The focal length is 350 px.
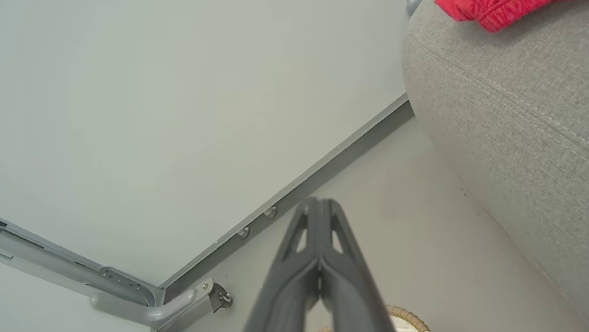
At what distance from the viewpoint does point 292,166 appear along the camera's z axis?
81.8 cm

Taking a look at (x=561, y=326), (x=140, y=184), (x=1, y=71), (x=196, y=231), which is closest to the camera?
(x=561, y=326)

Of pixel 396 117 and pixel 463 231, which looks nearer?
pixel 463 231

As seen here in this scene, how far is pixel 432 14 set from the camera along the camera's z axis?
361 mm

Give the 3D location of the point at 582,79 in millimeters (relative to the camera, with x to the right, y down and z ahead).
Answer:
(173, -52, 199)

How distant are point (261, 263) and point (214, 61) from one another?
19.34 inches

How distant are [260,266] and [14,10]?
27.46 inches

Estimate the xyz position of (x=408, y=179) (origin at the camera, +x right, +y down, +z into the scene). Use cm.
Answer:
(23.4, 2.9, 70.3)

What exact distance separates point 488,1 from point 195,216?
30.14 inches

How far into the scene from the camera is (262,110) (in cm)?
73.2

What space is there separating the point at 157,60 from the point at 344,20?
1.168ft

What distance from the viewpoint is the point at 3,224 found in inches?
30.91

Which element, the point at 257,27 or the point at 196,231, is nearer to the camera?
the point at 257,27

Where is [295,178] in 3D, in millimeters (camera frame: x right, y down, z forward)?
(3, 30, 839)

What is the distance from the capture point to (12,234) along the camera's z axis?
2.604 ft

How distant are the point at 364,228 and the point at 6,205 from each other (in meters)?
0.789

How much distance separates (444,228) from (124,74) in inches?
25.35

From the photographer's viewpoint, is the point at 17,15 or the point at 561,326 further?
the point at 17,15

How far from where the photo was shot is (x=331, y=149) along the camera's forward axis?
2.653ft

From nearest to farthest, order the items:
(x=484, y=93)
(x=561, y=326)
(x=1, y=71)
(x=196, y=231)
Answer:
(x=484, y=93) → (x=561, y=326) → (x=1, y=71) → (x=196, y=231)

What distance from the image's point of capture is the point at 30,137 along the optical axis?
0.693m

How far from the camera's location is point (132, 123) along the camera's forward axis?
710 millimetres

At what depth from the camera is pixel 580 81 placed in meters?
0.199
